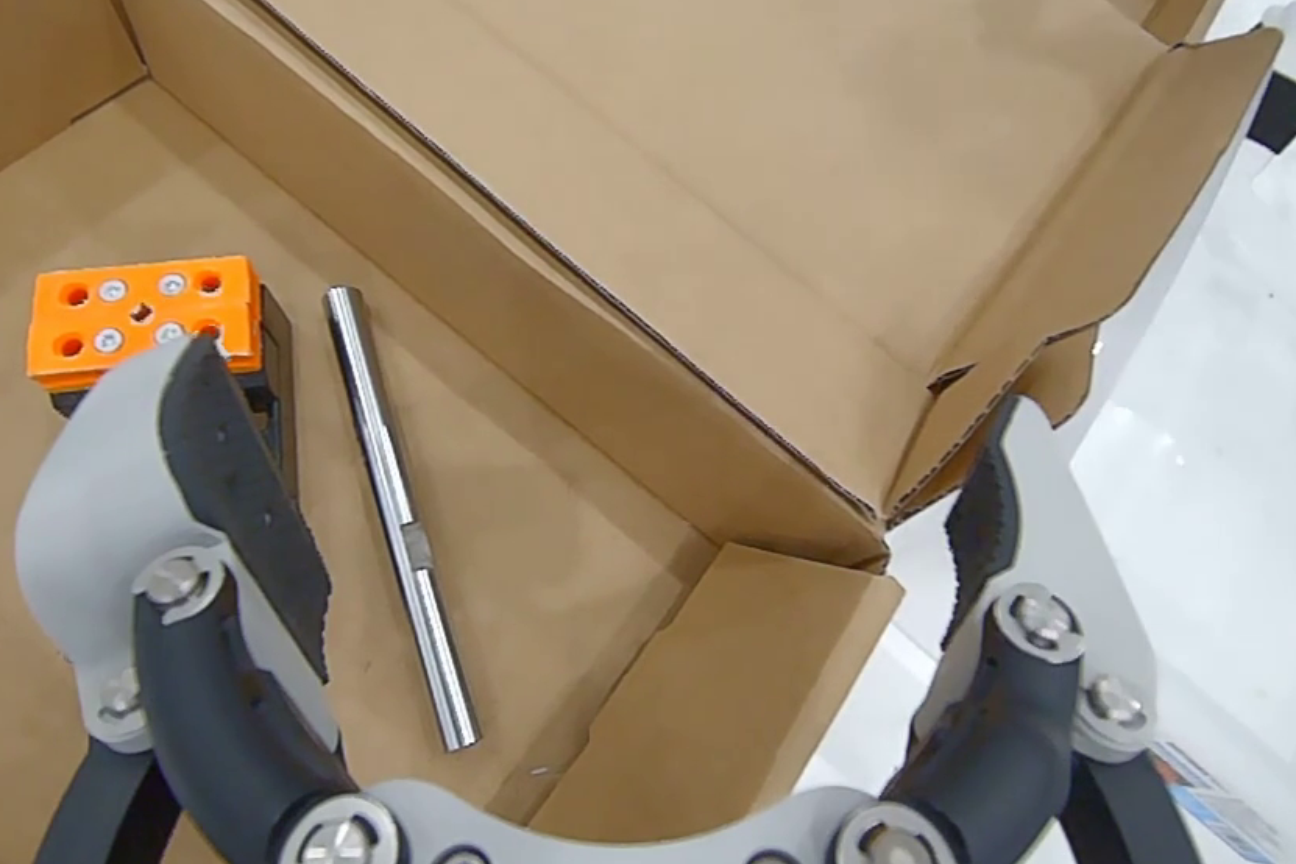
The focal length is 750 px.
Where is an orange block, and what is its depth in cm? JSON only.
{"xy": [88, 317], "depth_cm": 19.8}
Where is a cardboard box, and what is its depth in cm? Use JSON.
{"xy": [836, 134], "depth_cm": 26.4}
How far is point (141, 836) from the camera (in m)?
0.078
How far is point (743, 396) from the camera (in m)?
0.197
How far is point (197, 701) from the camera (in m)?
0.068
